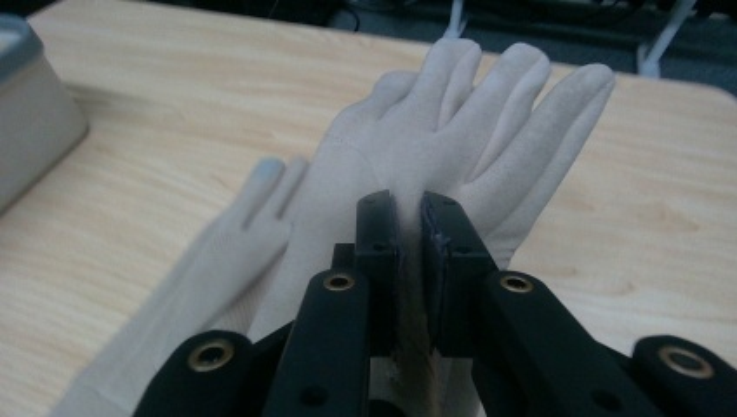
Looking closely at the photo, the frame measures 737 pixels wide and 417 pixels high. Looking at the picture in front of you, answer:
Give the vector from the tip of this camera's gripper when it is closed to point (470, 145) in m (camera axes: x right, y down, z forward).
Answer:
(0.028, -0.029, 0.023)

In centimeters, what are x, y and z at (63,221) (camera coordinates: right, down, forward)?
(-22.3, 1.0, 27.4)

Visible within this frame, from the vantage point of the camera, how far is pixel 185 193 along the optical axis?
0.289 meters

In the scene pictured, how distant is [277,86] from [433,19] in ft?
5.152

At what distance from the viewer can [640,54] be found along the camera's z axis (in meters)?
1.464

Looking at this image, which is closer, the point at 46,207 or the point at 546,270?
the point at 546,270

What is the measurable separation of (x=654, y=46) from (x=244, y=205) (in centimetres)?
171.1

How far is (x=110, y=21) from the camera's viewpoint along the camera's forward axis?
1.525 ft

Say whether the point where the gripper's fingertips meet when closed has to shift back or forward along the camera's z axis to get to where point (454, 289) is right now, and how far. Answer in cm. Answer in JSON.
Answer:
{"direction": "back", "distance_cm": 3.5}

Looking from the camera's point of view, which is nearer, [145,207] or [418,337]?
[418,337]

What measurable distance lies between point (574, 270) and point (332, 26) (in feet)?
5.517

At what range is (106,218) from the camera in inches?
10.86

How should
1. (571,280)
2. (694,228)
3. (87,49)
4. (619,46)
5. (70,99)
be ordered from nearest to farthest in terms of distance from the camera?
(571,280) < (694,228) < (70,99) < (87,49) < (619,46)

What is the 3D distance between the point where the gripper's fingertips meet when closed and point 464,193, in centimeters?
3.2

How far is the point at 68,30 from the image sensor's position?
1.480 feet

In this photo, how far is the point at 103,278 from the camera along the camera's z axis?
24.4cm

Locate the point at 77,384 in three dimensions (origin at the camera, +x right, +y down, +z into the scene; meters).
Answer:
(-0.157, 0.096, 0.203)

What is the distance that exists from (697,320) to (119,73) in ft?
1.737

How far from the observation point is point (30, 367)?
211 millimetres

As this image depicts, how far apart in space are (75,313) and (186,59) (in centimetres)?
28.8

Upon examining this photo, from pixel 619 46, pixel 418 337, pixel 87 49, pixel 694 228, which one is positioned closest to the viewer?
pixel 418 337

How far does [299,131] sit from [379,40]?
17.0 centimetres

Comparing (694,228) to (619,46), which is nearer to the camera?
(694,228)

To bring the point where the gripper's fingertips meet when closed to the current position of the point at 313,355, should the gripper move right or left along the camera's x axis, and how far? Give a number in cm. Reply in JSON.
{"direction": "left", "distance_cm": 1.7}

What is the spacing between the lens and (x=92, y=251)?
0.258 m

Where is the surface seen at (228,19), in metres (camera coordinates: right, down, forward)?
(-0.173, -0.233, 0.466)

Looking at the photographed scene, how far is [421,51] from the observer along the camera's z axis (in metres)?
0.411
